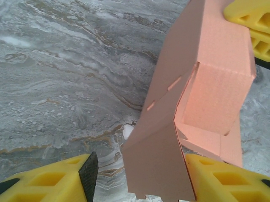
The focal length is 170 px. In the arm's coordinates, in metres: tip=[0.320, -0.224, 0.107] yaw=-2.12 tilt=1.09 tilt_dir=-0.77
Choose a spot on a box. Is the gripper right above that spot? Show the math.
Box: at (156, 164)
Where the gripper would land: (103, 184)
Offset right in the picture ~ 0.011 m
Offset up in the picture ~ 0.000 m
Picture right, in the arm's axes = (cos(yaw), sin(yaw)) = (cos(-2.12), sin(-2.12)) = (-0.522, -0.853)
Picture up, in the arm's axes = (-sin(yaw), cos(yaw)) = (0.853, -0.522)
Move = offset right * picture right + offset up * picture up = 0.011 * (-0.522, -0.853) + 0.000 * (0.853, -0.522) = (-0.006, -0.009) m
Target = tip + move = (0.320, -0.224) + (-0.006, -0.009) = (0.314, -0.233) m
Length of the move = sqrt((-0.006)**2 + (-0.009)**2) = 0.011 m
Lined up (within 0.02 m)? 0.011 < 0.02, so yes
